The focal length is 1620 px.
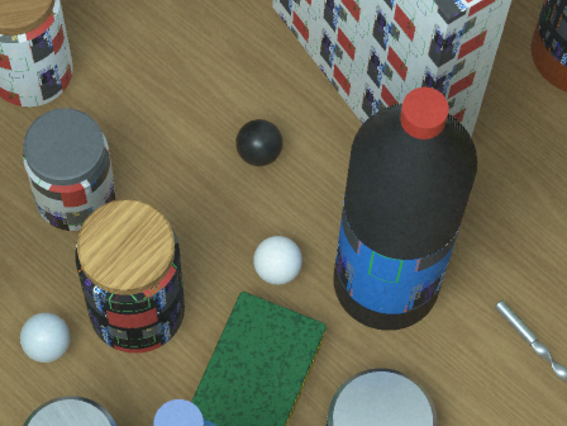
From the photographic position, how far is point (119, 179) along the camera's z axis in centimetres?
136.8

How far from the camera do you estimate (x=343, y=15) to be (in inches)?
50.83

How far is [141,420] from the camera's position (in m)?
1.286

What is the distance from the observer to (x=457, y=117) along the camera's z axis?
1295 millimetres

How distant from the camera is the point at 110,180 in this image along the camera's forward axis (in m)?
1.315

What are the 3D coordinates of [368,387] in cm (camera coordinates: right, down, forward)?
(6.6, 13.5, 126.4)

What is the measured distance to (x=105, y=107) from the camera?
4.575 ft

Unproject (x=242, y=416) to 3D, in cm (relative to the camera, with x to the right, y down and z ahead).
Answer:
(-3.2, 15.7, 126.0)

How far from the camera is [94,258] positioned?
3.885ft

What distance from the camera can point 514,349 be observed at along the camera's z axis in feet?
4.319

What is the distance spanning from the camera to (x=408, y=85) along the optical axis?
1.249m
